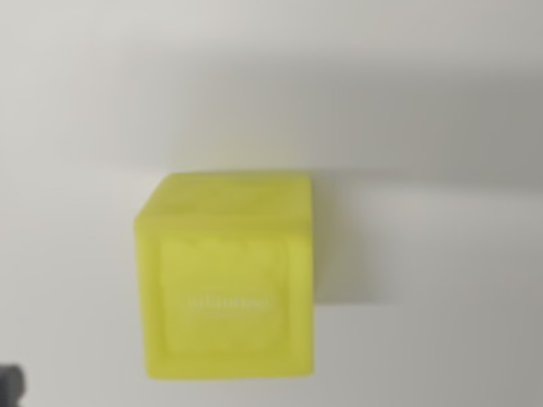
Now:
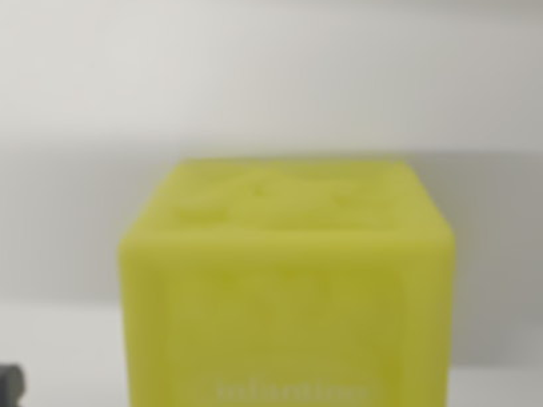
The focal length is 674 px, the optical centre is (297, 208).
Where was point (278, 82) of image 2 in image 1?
[229, 126]
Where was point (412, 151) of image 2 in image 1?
[313, 168]
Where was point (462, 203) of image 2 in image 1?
[345, 200]
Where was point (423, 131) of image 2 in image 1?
[319, 156]
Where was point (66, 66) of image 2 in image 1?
[99, 117]
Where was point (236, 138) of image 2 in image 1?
[204, 160]
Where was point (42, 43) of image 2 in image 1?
[85, 104]
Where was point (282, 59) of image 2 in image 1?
[231, 113]
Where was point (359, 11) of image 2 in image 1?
[277, 84]
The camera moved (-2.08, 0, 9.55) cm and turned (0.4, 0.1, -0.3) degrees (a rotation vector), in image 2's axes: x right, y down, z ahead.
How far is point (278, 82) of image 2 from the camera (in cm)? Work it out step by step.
Same point in image 1: (229, 126)
Lens distortion: small
Corrected for the turn = (229, 126) rotated by (-0.4, -0.1, 0.3) degrees = (228, 130)
Disparity in x = 228 - 278 = -50 px
Pixels from centre = 228 - 297 = -69 px
Depth = (focal length · move right - pixels from centre · move ahead) / disparity = (674 · (-2.08) - (-69) · 9.55) / (-50) = (-1401.92 - (-658.95)) / (-50) = -742.97 / (-50) = 14.9 cm
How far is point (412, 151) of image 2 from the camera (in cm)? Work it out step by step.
Same point in image 1: (313, 168)
Lens distortion: small
Corrected for the turn = (313, 168) rotated by (-0.4, -0.1, 0.3) degrees = (312, 173)
Disparity in x = 312 - 412 = -100 px
Pixels from centre = 312 - 297 = 15 px
Depth = (focal length · move right - pixels from centre · move ahead) / disparity = (674 · (-2.08) - 15 · 9.55) / (-100) = (-1401.92 - 143.25) / (-100) = -1545.17 / (-100) = 15.5 cm
